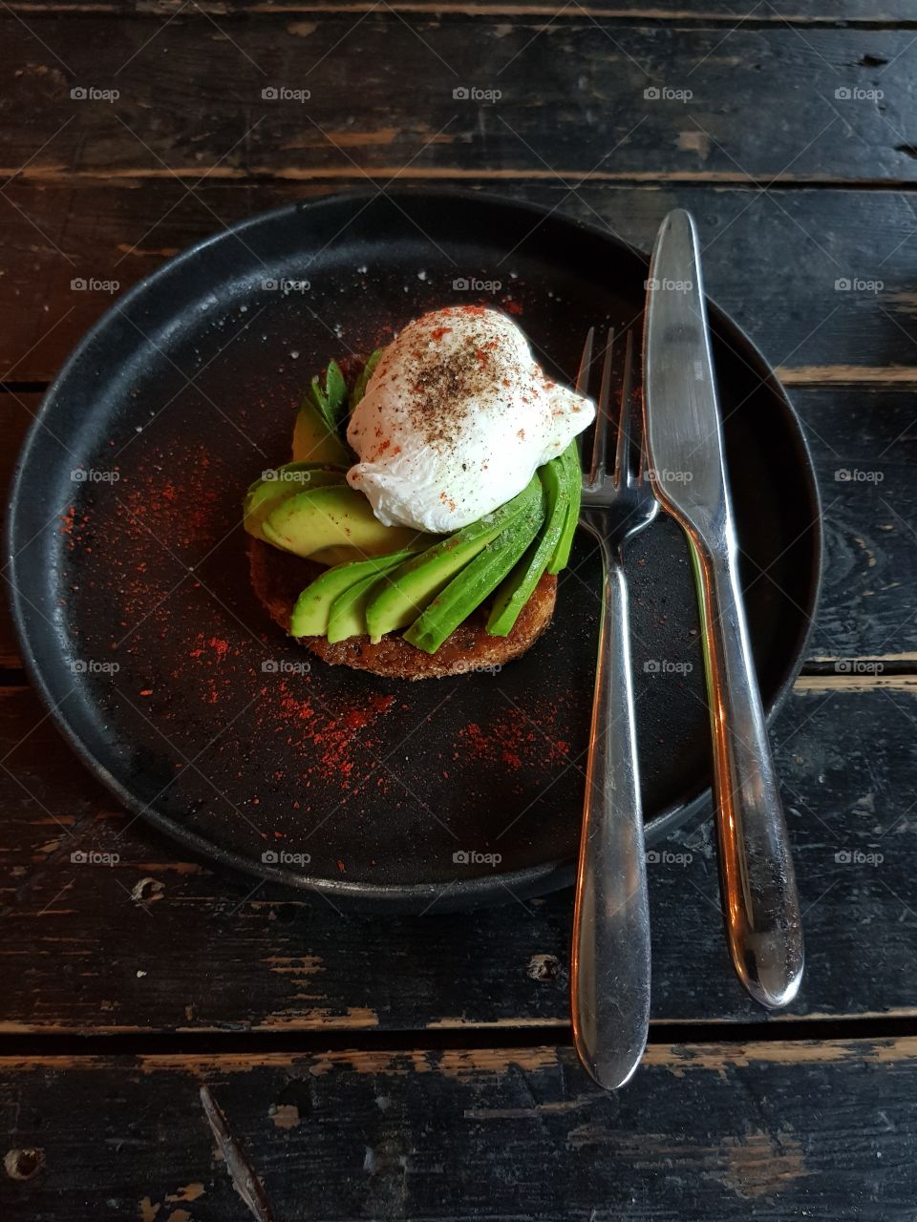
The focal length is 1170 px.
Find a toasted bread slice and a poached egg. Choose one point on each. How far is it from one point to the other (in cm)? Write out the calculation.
Toasted bread slice: pixel (393, 646), depth: about 32.9 cm
Poached egg: pixel (458, 420), depth: about 31.3 cm
Difference across the image: about 6.4 cm
Depth difference = 32.9 - 31.3 = 1.6 cm
Total distance = sqrt(difference across the image^2 + depth difference^2) = sqrt(6.4^2 + 1.6^2) = 6.6 cm
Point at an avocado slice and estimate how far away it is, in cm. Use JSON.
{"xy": [440, 566], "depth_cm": 31.7}
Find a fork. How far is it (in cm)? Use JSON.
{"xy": [612, 762], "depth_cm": 29.5}
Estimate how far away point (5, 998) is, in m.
0.308
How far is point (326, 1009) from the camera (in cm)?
31.0
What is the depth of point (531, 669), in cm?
33.4
